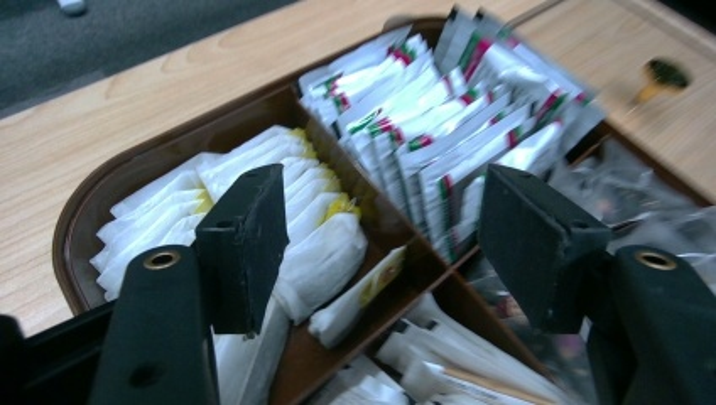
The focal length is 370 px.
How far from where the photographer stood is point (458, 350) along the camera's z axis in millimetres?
144

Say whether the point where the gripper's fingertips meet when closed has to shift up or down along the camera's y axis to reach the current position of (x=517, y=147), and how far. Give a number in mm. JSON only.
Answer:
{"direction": "up", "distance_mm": 29}

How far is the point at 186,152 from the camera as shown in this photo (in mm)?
181

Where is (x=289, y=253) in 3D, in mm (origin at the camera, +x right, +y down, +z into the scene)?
(-32, 24, 172)

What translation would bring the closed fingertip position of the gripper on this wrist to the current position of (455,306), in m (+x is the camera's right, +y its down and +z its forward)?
(0.033, 0.044, 0.052)

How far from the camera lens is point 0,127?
0.235m

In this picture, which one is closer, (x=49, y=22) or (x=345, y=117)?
(x=345, y=117)

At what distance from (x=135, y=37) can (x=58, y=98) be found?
1239 millimetres

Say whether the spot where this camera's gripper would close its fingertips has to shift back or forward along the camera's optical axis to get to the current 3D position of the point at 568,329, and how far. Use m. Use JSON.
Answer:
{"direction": "back", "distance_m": 0.030}

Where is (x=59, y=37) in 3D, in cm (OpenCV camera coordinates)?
(-99.1, -54.8, 120.9)

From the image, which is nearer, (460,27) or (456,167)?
(456,167)

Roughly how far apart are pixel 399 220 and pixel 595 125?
0.381 ft

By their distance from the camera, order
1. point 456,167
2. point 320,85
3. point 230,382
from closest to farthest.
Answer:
1. point 230,382
2. point 456,167
3. point 320,85

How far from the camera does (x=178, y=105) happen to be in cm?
25.9

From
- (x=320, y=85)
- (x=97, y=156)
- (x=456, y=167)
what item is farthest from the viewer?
(x=97, y=156)

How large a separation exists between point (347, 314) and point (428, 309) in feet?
0.120

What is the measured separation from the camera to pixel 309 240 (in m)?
0.179

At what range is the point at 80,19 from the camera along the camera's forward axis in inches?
49.53

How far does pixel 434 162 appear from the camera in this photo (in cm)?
17.3

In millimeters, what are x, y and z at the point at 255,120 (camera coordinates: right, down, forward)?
(-55, -44, 195)

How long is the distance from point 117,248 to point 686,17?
526mm

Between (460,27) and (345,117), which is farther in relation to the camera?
(460,27)

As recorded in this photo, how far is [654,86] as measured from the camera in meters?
0.273

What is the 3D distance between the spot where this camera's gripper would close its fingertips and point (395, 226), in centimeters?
7.0

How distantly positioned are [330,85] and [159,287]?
0.157 metres

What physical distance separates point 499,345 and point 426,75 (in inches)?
5.85

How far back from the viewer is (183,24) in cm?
129.5
